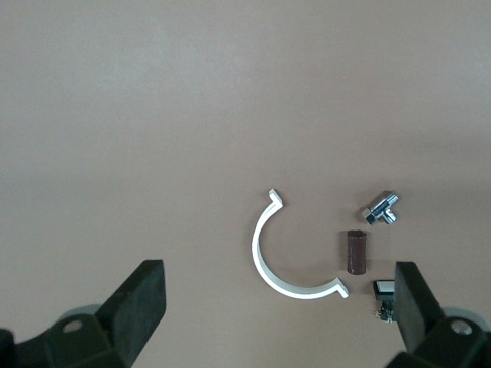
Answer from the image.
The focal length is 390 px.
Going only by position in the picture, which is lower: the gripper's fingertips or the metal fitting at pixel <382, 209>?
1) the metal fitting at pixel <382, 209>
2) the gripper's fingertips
2)
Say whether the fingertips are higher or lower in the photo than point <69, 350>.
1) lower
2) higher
2)
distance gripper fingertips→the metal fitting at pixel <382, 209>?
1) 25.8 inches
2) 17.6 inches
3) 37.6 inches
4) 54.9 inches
2)
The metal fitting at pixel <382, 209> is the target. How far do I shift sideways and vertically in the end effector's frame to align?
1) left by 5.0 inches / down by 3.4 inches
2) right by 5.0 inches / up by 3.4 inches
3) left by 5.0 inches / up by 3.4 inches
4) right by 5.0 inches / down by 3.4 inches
4)
